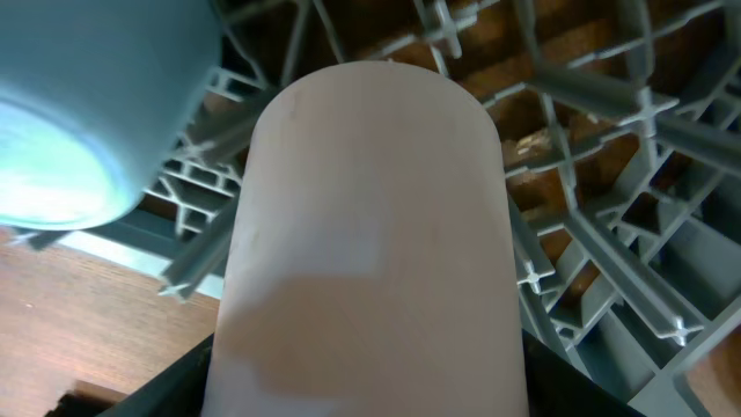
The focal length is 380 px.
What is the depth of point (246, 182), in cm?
8.8
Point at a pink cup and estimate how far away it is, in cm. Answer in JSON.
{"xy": [371, 232], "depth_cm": 6.8}
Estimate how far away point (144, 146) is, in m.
0.112
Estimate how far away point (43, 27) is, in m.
0.089
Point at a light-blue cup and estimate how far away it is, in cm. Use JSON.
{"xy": [80, 127], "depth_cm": 9.6}
